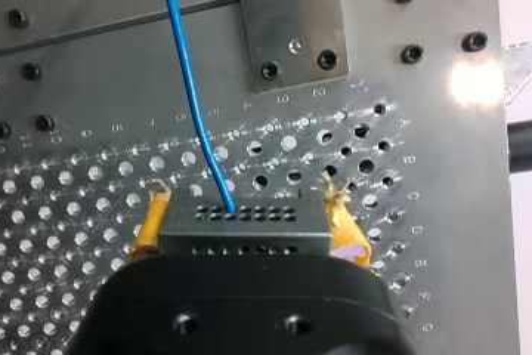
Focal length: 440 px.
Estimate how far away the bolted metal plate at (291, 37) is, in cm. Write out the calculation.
Real size ≈ 5.0 cm
Opposite edges: (248, 46), (343, 35)
Size in the image = √((343 − 248)² + (46 − 35)²) = 96 px
Depth = focal length × real size ÷ size in the image = 440 × 5.0 ÷ 96 = 22.9 cm
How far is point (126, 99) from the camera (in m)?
0.261
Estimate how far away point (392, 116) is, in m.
0.239
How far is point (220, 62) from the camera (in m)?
0.247
